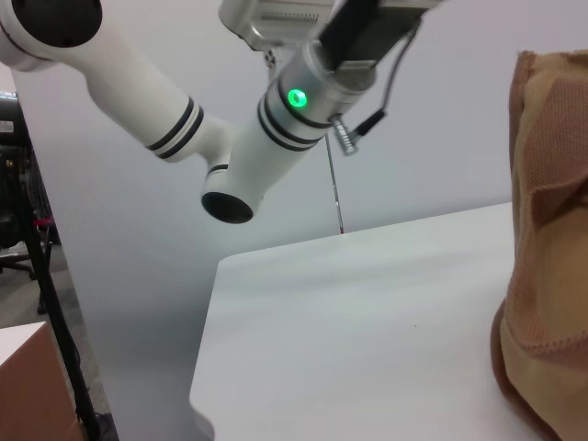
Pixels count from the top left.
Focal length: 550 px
From where the picture was taken, the bag at column 548, row 257 is about 13.7in away.
Of the two, point column 428, row 204 and point column 412, row 424, the one nearest the camera is point column 412, row 424.
The camera is separated from point column 44, row 135 by 30.8in.
